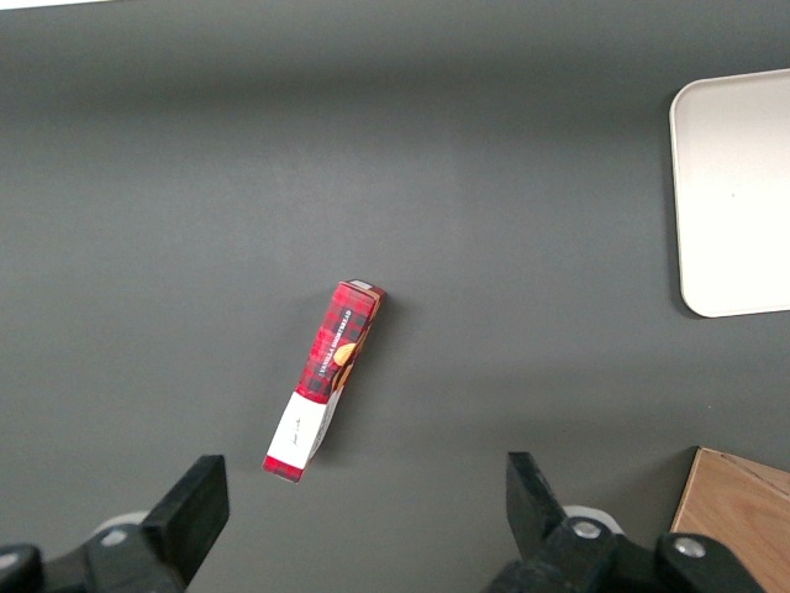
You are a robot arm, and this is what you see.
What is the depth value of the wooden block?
476 millimetres

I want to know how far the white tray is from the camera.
533 millimetres

